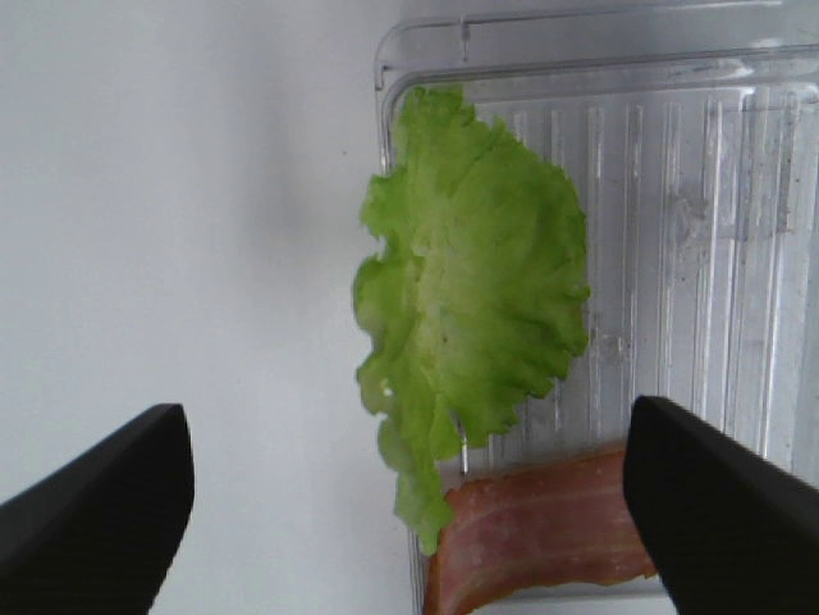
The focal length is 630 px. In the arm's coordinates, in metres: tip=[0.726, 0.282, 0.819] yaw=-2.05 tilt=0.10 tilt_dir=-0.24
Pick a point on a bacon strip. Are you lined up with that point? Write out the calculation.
Bacon strip: pixel (553, 524)
Where the gripper would land: (408, 306)
Gap right in the picture ≈ 0.050 m
Gap up in the picture ≈ -0.073 m
Picture right, in the arm's axes = (cos(yaw), sin(yaw)) = (cos(-2.05), sin(-2.05)) = (-0.461, -0.887)
Picture up, in the arm's axes = (-sin(yaw), cos(yaw)) = (0.887, -0.461)
Move = gap right * picture right + gap up * picture up = 0.050 * (-0.461, -0.887) + (-0.073) * (0.887, -0.461) = (-0.088, -0.011) m
Target = tip + move = (0.726, 0.282) + (-0.088, -0.011) = (0.638, 0.271) m
Length of the move = sqrt((-0.088)^2 + (-0.011)^2) = 0.089 m
Lined up (within 0.02 m)? 0.089 >= 0.02, so no
